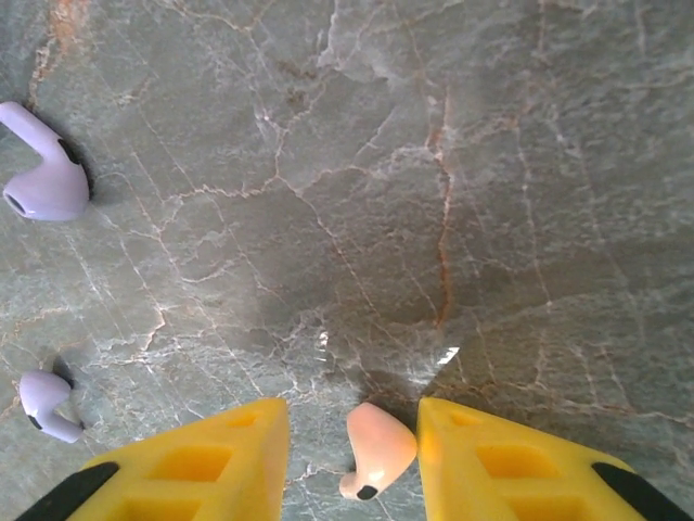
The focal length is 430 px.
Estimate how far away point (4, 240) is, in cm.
13.4
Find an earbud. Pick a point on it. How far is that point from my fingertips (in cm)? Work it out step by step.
Where the fingertips would meet: pixel (353, 416), depth ≈ 9.3 cm
Earbud: pixel (51, 192), depth ≈ 9.8 cm
Forward = object depth - fingertip depth = 9.8 - 9.3 = 0.5 cm
Right of the fingertips ≈ -7.1 cm
Down from the fingertips ≈ -5.0 cm
Straight-line distance = sqrt(forward^2 + right^2 + down^2) = sqrt(0.5^2 + (-7.1)^2 + (-5.0)^2) = 8.7 cm
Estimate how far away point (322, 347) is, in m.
0.097
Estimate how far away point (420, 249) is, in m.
0.078
